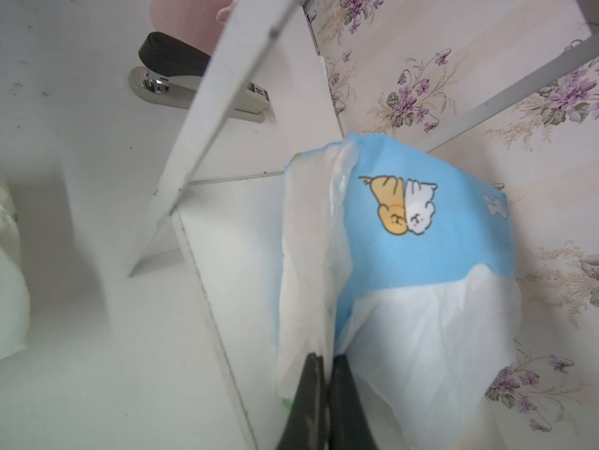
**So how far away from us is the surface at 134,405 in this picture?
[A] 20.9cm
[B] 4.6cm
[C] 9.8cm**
A

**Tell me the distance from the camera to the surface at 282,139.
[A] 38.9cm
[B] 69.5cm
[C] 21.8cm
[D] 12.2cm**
A

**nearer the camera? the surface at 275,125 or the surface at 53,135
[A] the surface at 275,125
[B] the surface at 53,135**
B

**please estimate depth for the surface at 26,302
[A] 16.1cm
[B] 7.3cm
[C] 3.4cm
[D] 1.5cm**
A

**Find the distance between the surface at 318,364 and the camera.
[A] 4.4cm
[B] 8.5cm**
B

